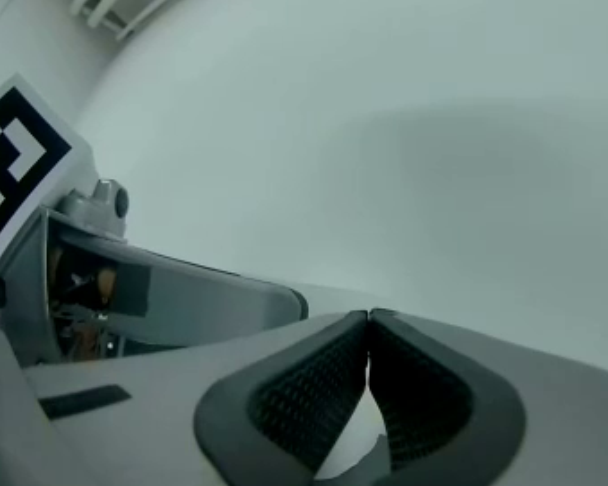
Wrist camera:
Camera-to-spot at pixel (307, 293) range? about 23.5 centimeters
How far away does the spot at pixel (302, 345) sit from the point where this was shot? about 8.8 centimeters
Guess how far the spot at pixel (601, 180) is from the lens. about 11.5 centimeters
